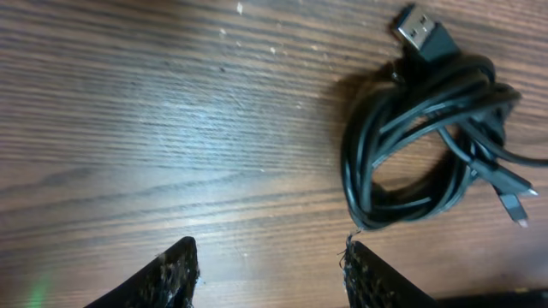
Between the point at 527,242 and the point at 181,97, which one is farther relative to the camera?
the point at 527,242

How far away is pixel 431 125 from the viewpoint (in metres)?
0.121

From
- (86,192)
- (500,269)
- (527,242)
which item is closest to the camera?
(86,192)

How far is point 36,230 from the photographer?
5.94 inches

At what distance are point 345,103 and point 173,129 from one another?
0.080 m

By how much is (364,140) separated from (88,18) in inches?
4.46

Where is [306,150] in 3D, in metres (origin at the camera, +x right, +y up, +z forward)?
(0.017, 0.002, 0.146)

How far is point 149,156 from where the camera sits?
132mm

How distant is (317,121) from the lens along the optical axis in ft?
0.445

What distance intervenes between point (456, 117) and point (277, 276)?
0.180 m

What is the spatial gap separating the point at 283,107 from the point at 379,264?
78 mm

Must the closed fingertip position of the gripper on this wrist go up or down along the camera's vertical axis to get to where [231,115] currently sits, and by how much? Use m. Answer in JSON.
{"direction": "up", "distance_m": 0.051}

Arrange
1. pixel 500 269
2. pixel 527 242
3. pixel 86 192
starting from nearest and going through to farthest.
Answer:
pixel 86 192 < pixel 527 242 < pixel 500 269

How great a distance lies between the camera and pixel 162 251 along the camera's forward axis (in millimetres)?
182

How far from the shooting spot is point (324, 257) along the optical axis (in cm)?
22.4

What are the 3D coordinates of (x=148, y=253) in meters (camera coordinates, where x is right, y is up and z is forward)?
(-0.083, -0.065, 0.181)

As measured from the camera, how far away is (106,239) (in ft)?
0.542

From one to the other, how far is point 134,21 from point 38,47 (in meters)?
0.034

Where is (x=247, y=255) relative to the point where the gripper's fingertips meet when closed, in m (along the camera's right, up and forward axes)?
(-0.019, -0.040, 0.107)

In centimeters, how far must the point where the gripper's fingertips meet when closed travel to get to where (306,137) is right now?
6.5

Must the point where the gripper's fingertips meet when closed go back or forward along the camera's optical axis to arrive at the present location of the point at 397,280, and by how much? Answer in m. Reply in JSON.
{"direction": "back", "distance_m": 0.030}

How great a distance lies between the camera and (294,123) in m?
0.134

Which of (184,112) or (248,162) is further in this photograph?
(248,162)

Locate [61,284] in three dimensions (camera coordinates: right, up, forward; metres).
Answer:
(-0.145, -0.088, 0.187)

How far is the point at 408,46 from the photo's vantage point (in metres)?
0.117

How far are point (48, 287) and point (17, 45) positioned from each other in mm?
170
